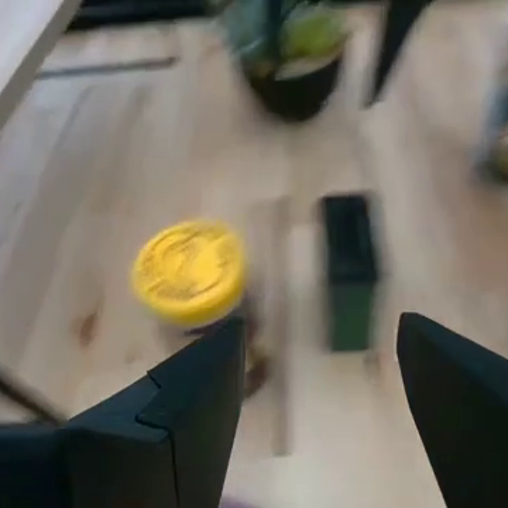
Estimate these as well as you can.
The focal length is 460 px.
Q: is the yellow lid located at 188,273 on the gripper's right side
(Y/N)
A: N.
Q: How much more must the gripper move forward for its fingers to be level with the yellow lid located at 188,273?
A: 81 mm.
